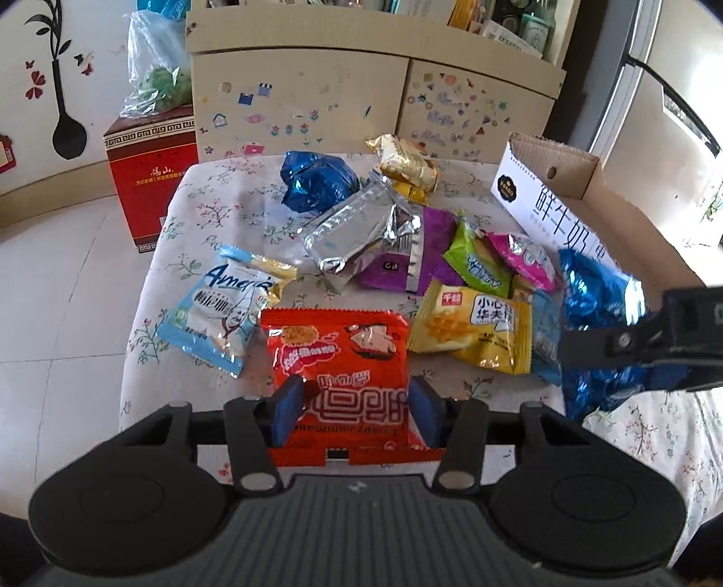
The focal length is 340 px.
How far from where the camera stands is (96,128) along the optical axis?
61.9 centimetres

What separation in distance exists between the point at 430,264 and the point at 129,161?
58.2cm

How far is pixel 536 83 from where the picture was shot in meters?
0.379

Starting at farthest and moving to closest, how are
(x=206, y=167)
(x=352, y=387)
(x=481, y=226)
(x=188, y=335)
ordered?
(x=206, y=167) → (x=481, y=226) → (x=188, y=335) → (x=352, y=387)

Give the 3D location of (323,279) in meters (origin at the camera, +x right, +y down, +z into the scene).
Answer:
(-0.026, -0.018, 0.256)

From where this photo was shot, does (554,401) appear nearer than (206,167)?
Yes

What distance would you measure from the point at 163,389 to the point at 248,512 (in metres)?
0.164

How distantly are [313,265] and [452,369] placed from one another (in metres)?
0.132

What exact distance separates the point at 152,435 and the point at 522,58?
22.01 inches

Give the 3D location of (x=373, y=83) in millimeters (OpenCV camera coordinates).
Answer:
(19, -275, 357)

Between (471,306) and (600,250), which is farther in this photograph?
(600,250)

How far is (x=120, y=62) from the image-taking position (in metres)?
0.513

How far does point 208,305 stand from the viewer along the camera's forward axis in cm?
20.8

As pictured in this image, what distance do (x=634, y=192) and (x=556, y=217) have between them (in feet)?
1.275

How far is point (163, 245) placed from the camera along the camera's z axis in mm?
265

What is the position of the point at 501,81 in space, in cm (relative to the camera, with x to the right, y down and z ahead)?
(20.8, -32.2, 37.7)

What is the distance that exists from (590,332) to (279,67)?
398 millimetres

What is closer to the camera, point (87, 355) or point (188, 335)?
point (188, 335)

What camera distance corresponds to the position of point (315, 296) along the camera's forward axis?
0.797ft

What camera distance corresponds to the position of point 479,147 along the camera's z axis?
460 mm

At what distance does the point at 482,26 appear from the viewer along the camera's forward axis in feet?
1.070

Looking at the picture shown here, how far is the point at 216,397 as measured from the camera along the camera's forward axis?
0.591 feet

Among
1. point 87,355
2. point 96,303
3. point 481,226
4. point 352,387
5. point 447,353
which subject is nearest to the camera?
point 352,387
